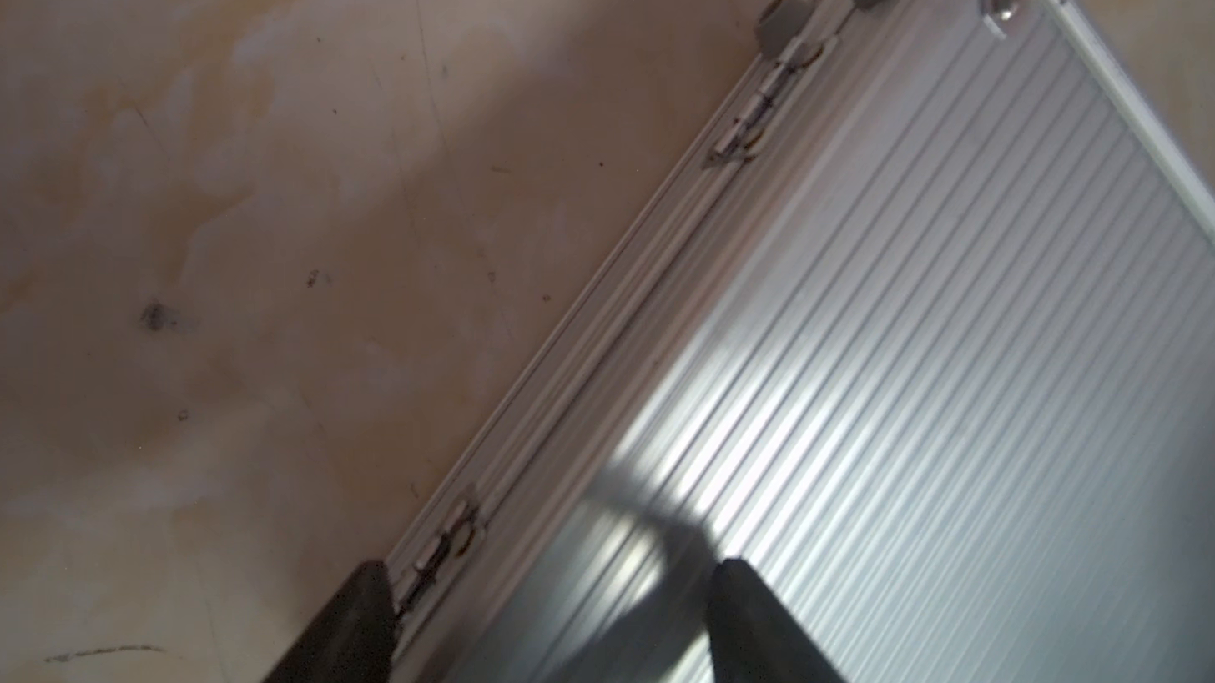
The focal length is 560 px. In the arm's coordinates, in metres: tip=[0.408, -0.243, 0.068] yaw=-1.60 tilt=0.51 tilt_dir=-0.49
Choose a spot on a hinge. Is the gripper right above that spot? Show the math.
Hinge: pixel (446, 547)
Spot straight below the gripper: (541, 592)
Error right in the picture ≈ -0.015 m
Error up in the picture ≈ 0.004 m
Picture right, in the arm's axes = (cos(yaw), sin(yaw)) = (cos(-1.60), sin(-1.60)) = (-0.029, -1.000)
Picture up, in the arm's axes = (-sin(yaw), cos(yaw)) = (1.000, -0.029)
Move = error right × picture right + error up × picture up = -0.015 × (-0.029, -1.000) + 0.004 × (1.000, -0.029) = (0.004, 0.015) m
Target = tip + move = (0.408, -0.243) + (0.004, 0.015) = (0.412, -0.228) m
Distance to move = √(0.004² + 0.015²) = 0.016 m
Lined up (within 0.02 m)? 0.016 < 0.02, so yes
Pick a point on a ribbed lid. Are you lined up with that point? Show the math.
Ribbed lid: pixel (954, 344)
Spot straight below the gripper: (541, 592)
Error right in the picture ≈ 0.076 m
Error up in the picture ≈ 0.038 m
Picture right, in the arm's axes = (cos(yaw), sin(yaw)) = (cos(-1.60), sin(-1.60)) = (-0.029, -1.000)
Picture up, in the arm's axes = (-sin(yaw), cos(yaw)) = (1.000, -0.029)
Move = error right × picture right + error up × picture up = 0.076 × (-0.029, -1.000) + 0.038 × (1.000, -0.029) = (0.036, -0.077) m
Target = tip + move = (0.408, -0.243) + (0.036, -0.077) = (0.444, -0.320) m
Distance to move = √(0.036² + (-0.077)²) = 0.085 m
Lined up (within 0.02 m)? 0.085 ≥ 0.02, so no
